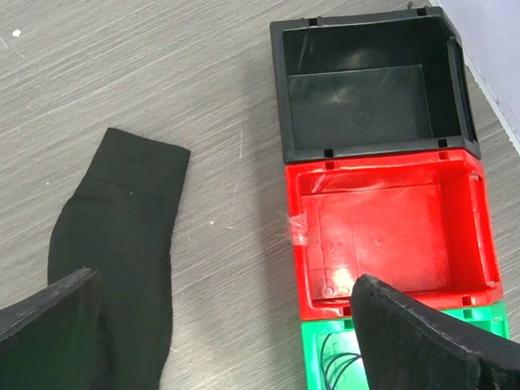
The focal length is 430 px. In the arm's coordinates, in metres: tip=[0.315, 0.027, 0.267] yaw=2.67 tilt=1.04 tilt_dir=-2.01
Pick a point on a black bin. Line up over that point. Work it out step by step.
Black bin: at (370, 81)
Going straight down, the gripper lands at: (240, 296)
Offset right in the image ≈ 0.128 m
Offset up in the image ≈ 0.209 m
Image right, in the arm's axes = (cos(yaw), sin(yaw)) = (cos(2.67), sin(2.67)) = (-0.891, 0.454)
Image up, in the arm's axes = (-sin(yaw), cos(yaw)) = (-0.454, -0.891)
Move = offset right × image right + offset up × image up = 0.128 × (-0.891, 0.454) + 0.209 × (-0.454, -0.891) = (-0.209, -0.128) m
Target = tip + move = (0.315, 0.027) + (-0.209, -0.128) = (0.106, -0.101) m
Distance to move = √((-0.209)² + (-0.128)²) = 0.245 m
Already lined up (within 0.02 m)? 0.245 ≥ 0.02, so no
